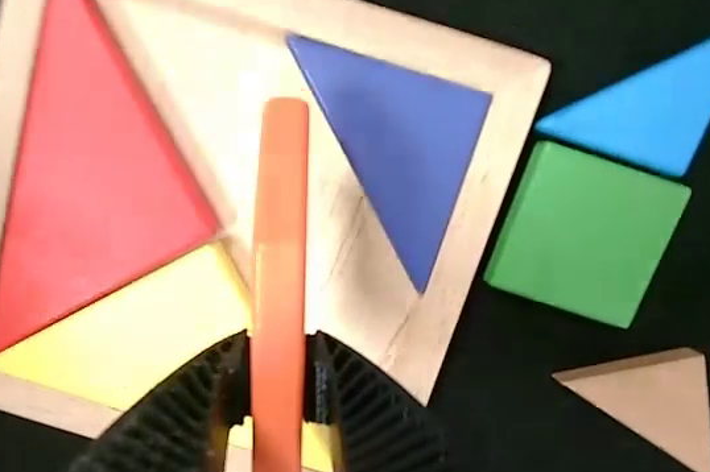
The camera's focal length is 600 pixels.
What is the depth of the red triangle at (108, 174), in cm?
14.6
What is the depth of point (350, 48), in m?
0.14
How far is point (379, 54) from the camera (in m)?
0.14
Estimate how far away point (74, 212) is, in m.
0.15
